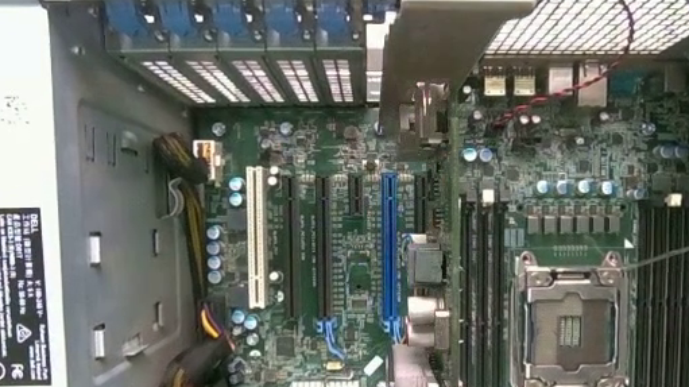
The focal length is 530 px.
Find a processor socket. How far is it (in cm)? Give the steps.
Pixel: (569, 312)
Opposite edges: (510, 331), (626, 331)
Size in pixels = 626 - 510 = 116 px
Real size ~ 7.6 cm
Depth = focal length * real size / size in pixels = 530 * 7.6 / 116 = 34.7 cm
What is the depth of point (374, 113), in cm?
32.9
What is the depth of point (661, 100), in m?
0.33
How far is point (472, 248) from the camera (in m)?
0.33
